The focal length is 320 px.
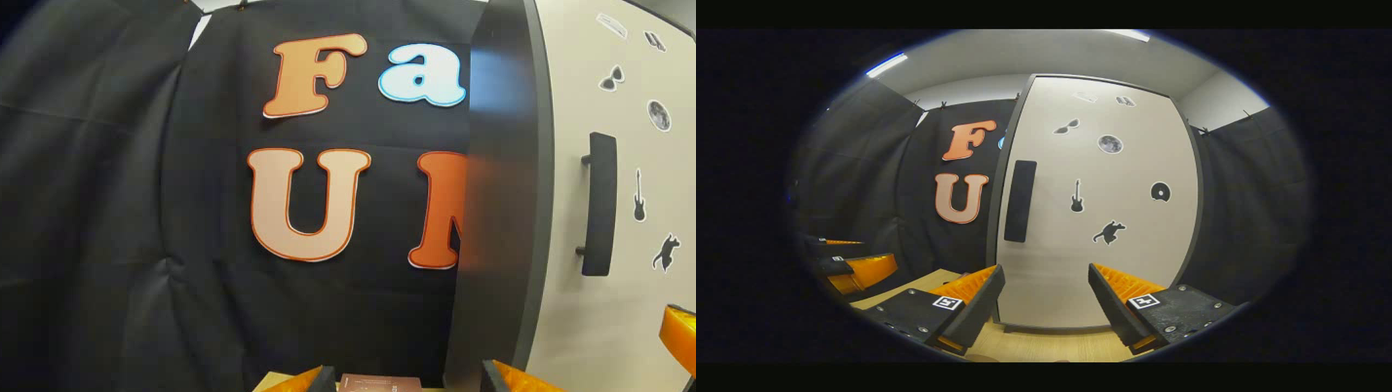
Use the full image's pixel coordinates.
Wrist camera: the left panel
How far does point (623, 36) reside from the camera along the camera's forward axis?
22.1cm

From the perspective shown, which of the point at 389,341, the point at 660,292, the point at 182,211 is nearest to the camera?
the point at 660,292

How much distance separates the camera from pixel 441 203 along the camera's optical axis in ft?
2.247

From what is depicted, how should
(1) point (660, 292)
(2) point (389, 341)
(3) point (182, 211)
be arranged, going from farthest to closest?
(3) point (182, 211)
(2) point (389, 341)
(1) point (660, 292)

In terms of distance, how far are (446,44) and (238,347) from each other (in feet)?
3.803

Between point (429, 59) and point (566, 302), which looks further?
point (429, 59)

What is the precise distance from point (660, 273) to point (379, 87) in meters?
0.752

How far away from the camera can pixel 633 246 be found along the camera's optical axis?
21.2 centimetres

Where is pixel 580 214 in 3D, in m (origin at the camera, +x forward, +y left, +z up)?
(0.230, -0.210, -0.013)

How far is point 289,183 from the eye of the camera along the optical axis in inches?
30.65

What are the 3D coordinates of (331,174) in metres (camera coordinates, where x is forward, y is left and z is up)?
(0.753, 0.040, 0.057)

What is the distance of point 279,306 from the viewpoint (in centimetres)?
77.0

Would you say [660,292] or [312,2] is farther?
[312,2]

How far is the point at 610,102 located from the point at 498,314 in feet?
0.991

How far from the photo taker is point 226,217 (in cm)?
82.3

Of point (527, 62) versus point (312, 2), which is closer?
point (527, 62)

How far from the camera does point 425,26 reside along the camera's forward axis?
0.790m

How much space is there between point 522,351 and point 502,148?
0.279 m

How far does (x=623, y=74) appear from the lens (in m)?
0.221

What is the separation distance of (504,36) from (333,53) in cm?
55.2

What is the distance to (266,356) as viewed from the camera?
774 mm

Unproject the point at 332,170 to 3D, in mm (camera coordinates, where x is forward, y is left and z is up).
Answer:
(753, 38, 70)

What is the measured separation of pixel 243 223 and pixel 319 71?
1.638ft
